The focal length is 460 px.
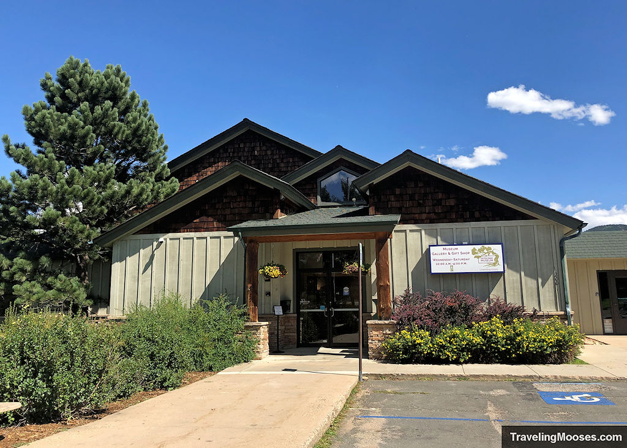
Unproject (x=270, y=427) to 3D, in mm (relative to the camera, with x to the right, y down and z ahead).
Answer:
(-523, 2463, 5539)

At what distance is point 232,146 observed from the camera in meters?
18.9

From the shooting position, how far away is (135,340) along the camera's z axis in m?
8.34

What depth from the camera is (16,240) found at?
47.3 ft

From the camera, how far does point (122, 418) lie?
6.13 metres

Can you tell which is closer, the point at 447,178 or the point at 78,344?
the point at 78,344

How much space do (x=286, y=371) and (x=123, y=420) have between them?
4.19 m

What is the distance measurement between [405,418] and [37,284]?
12.2m

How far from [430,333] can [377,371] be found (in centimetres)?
192

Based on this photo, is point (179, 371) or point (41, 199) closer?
point (179, 371)

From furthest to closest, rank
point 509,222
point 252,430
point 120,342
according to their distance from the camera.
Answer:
point 509,222, point 120,342, point 252,430

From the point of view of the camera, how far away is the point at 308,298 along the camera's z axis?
44.4ft

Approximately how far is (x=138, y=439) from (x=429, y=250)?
8.86m

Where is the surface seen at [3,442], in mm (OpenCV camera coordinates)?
(-3501, 2461, 5160)

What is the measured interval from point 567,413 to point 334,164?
1123 centimetres

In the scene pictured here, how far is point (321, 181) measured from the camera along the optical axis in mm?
16109

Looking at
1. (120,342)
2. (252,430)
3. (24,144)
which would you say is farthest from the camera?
(24,144)

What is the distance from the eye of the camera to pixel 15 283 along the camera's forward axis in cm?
1412

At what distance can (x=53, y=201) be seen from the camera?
13969 mm

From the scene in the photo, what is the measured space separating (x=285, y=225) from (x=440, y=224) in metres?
4.24

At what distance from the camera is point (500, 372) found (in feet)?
28.9

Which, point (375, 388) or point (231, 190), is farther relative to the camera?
point (231, 190)

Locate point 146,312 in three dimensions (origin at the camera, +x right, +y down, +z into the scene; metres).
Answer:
(-3.74, 1.97, 10.20)
